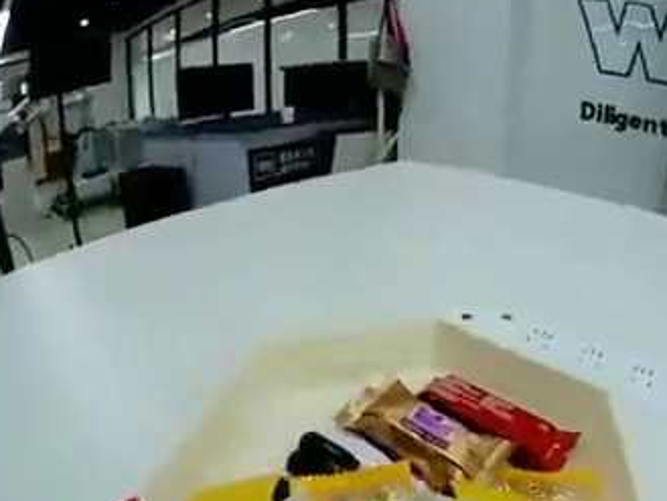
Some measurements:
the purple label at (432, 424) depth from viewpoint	0.19m.
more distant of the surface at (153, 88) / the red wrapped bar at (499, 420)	The surface at (153, 88).
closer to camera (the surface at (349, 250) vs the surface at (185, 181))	The surface at (349, 250).
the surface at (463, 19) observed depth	2.09m.
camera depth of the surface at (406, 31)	2.32m.
